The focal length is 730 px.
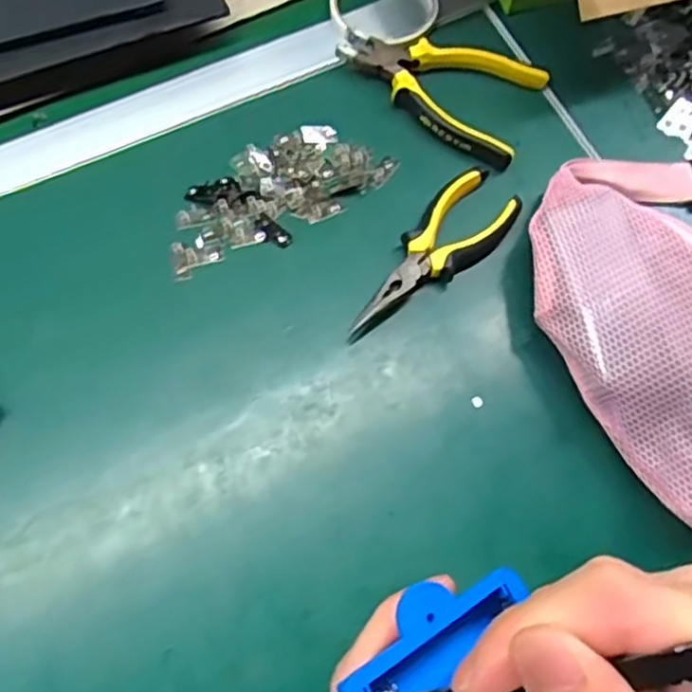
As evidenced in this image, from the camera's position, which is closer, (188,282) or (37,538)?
(37,538)

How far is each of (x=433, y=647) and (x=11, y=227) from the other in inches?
16.63

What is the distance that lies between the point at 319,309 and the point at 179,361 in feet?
0.337

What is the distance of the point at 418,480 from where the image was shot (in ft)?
1.536

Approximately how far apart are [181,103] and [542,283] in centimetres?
29.9

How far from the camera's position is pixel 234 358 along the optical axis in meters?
0.495

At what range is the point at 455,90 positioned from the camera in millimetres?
570

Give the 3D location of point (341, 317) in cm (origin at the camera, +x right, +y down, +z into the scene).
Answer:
(-0.3, -2.0, 51.2)

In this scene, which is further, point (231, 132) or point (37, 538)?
point (231, 132)

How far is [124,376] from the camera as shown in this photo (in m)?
0.482

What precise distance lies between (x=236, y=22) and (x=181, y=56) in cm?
5.6

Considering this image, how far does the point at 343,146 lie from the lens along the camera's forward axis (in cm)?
54.3

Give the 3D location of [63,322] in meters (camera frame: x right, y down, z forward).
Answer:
(-0.189, -0.016, 0.489)

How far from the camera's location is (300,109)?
1.810ft

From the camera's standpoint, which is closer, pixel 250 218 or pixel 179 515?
pixel 179 515

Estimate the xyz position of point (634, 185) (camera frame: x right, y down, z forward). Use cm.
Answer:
(21.2, -11.8, 53.6)

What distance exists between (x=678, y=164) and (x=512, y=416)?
234 millimetres

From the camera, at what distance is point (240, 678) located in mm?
435

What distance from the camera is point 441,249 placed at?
50.3 centimetres

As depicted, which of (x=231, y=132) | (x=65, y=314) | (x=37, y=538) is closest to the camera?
(x=37, y=538)

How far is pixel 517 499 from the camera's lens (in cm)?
46.8

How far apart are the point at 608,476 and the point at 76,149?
0.442 meters

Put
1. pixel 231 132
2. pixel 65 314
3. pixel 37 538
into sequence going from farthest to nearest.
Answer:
pixel 231 132, pixel 65 314, pixel 37 538
